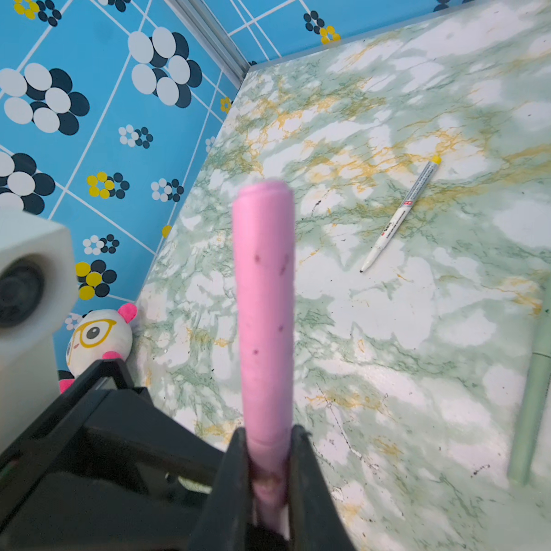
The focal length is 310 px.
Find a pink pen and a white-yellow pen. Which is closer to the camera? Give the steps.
Pink pen: at (265, 201), depth ≈ 5.5 cm
White-yellow pen: at (434, 163), depth ≈ 30.2 cm
Compare the depths: 5.5 < 30.2
Closer: pink pen
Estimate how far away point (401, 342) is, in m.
0.273
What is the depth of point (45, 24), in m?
0.471
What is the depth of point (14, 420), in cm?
10.4
